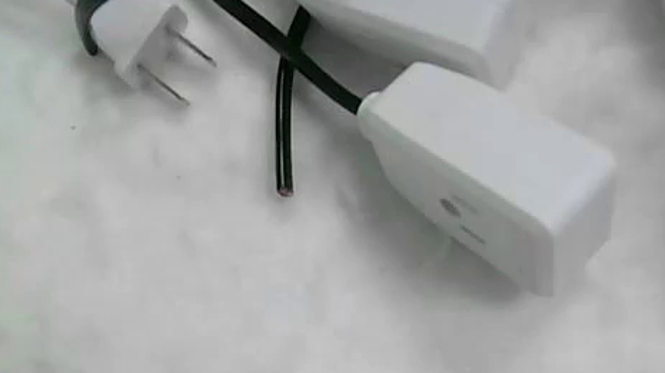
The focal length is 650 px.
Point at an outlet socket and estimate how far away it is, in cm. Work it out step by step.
Position in the image: (489, 176)
Edge pixels: (375, 92), (601, 244)
Apparent size = sqrt((601 - 375)^2 + (244 - 92)^2) = 272 px
Real size ≈ 5.3 cm
Depth = focal length * real size / apparent size = 650 * 5.3 / 272 = 12.7 cm
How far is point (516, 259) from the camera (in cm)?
12.4
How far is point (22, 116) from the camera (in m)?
0.174
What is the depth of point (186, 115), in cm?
16.0
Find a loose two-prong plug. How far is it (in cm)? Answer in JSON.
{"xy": [146, 47], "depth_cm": 16.5}
